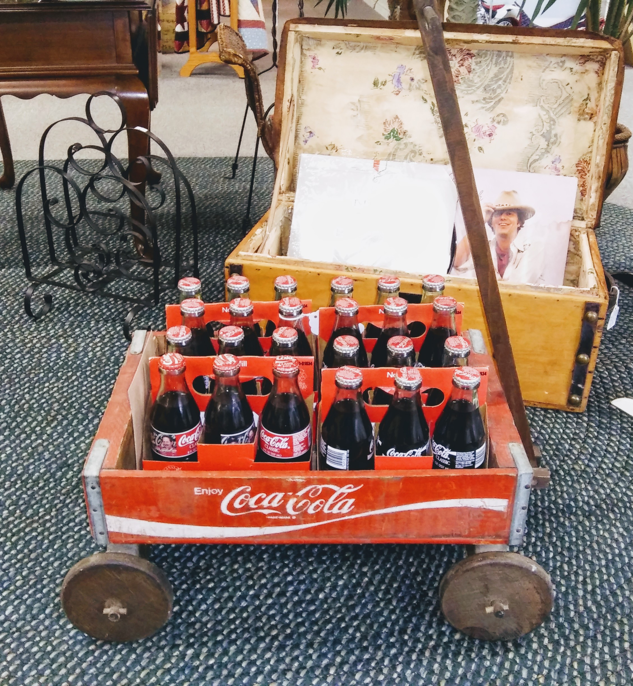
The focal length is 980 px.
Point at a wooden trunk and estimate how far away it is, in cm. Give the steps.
Position in the image: (483, 77)
Opposite edges: (283, 33), (607, 291)
Apparent span = sqrt((607 - 283)^2 + (291 - 33)^2) = 414 px
Physical span ≈ 71.9 cm
Distance = focal length * physical span / apparent span = 980 * 71.9 / 414 = 170.2 cm
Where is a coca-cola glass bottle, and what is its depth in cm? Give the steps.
Position in the image: (285, 418)
Opposite edges: (283, 461), (286, 356)
Apparent span = sqrt((286 - 283)^2 + (461 - 356)^2) = 105 px
Physical span ≈ 12.8 cm
Distance = focal length * physical span / apparent span = 980 * 12.8 / 105 = 119.5 cm
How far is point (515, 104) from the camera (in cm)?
173.2
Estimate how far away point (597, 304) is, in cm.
146.7
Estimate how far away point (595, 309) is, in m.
1.472
